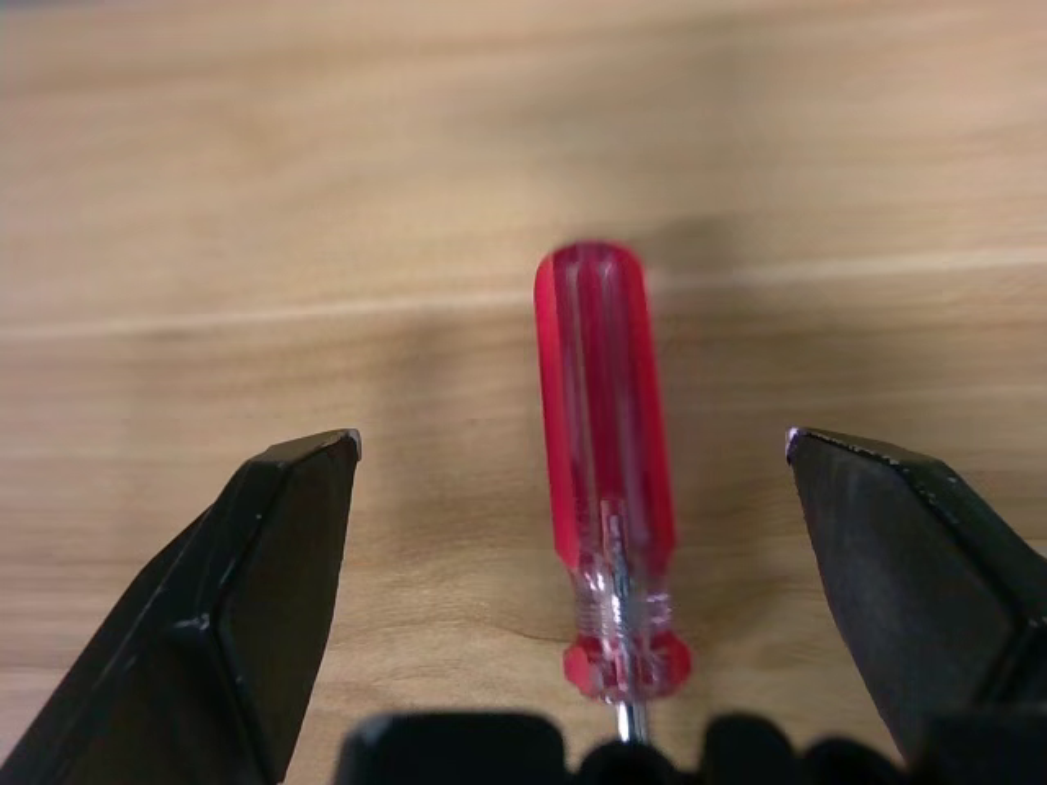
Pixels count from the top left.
* **required jaw opening for the red-handled screwdriver:** 0.8 inches
* **camera depth of the red-handled screwdriver:** 4.5 inches
